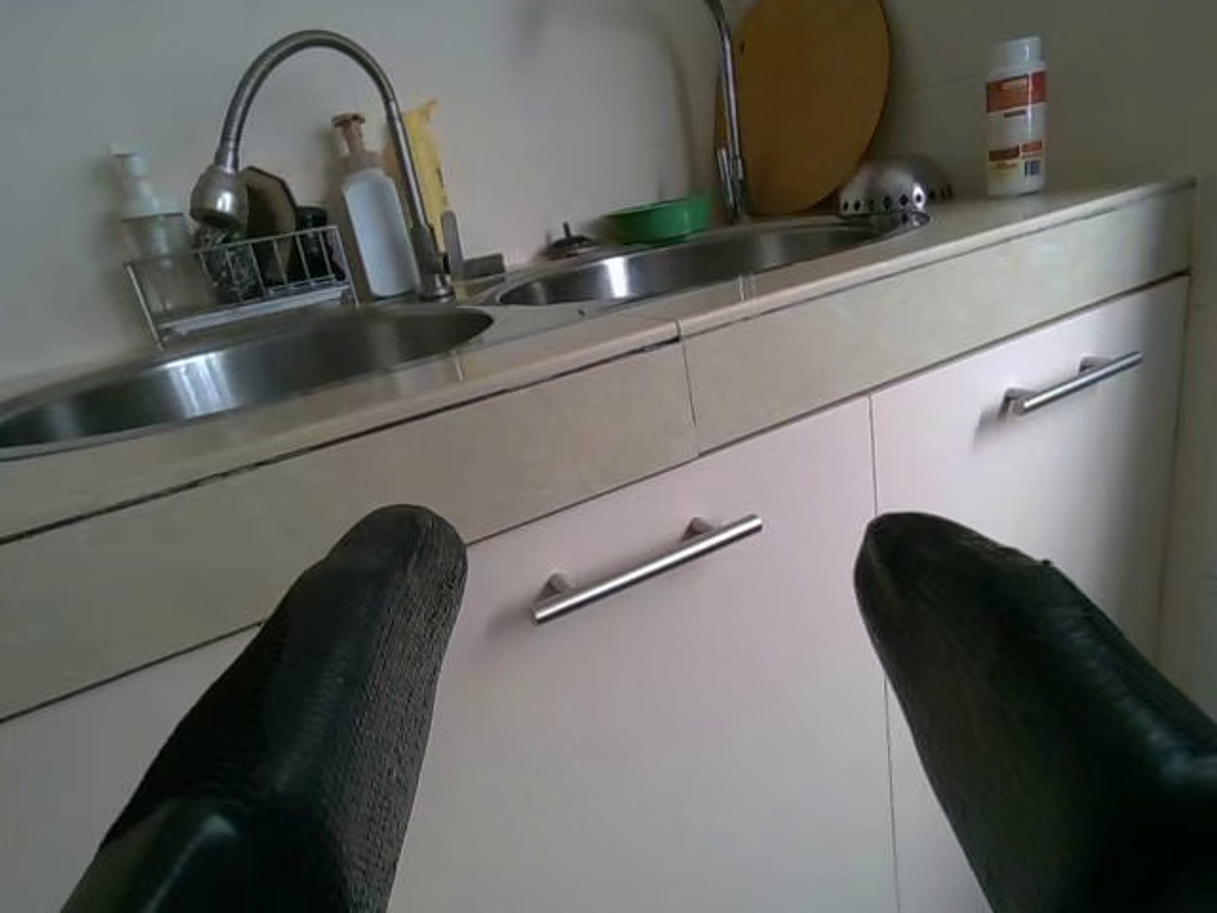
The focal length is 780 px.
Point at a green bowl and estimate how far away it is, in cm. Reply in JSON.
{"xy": [670, 219], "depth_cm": 90.2}
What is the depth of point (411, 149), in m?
0.748
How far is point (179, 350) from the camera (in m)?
0.714
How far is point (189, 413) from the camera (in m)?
0.706
